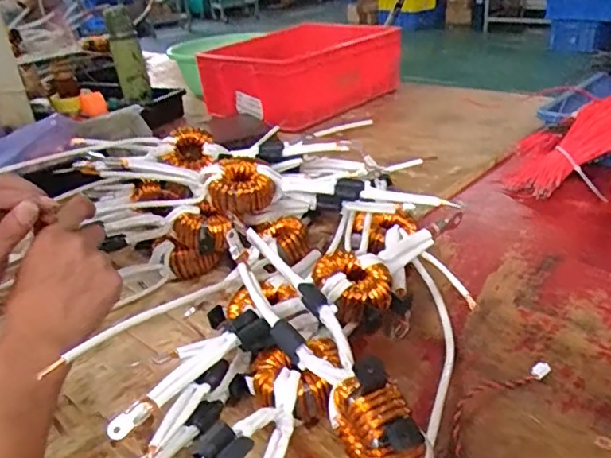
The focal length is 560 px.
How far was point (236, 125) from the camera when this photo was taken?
3.951ft

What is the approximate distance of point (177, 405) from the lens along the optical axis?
0.43 m

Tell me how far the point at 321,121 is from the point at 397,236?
55.1cm

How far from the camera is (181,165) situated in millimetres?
722

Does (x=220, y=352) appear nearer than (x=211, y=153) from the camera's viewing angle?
Yes

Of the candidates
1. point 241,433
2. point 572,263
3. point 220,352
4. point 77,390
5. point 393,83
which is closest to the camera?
point 241,433

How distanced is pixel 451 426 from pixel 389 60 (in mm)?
1017

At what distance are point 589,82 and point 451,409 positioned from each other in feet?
2.68

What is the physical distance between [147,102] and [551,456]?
117.2cm

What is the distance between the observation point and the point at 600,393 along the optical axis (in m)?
0.47

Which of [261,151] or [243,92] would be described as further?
[243,92]

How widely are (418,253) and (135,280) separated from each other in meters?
0.33

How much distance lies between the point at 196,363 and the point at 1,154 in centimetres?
53.5

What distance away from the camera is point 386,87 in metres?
1.31

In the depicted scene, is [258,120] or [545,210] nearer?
[545,210]

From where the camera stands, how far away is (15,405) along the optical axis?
41.0 centimetres

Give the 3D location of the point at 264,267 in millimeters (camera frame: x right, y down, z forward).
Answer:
(-45, 43, 617)

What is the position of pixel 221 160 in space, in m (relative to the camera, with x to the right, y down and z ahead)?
(-0.102, -0.084, 0.678)

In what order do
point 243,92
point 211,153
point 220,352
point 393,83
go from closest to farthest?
point 220,352
point 211,153
point 243,92
point 393,83

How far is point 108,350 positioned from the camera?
1.860 feet

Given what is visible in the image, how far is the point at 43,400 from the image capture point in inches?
16.59

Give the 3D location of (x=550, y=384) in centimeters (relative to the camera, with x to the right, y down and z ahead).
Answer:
(21.4, 13.6, 48.6)

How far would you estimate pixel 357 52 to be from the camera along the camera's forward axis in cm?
121.9
